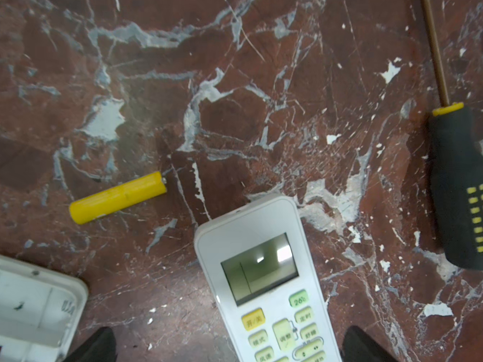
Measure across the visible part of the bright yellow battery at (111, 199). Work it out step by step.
Real size ≈ 4.3 cm
Opposite edges: (70, 215), (162, 181)
Size in the image = √((162 - 70)² + (215 - 181)²) = 98 px
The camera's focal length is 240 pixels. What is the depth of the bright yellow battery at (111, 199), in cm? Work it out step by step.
Depth = focal length · real size / size in the image = 240 · 4.3 / 98 = 10.5 cm
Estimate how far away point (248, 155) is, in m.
0.130
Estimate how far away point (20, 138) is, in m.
0.108
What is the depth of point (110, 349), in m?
0.095
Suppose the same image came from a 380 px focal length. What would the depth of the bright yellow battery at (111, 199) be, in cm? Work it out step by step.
Depth = focal length · real size / size in the image = 380 · 4.3 / 98 = 16.7 cm
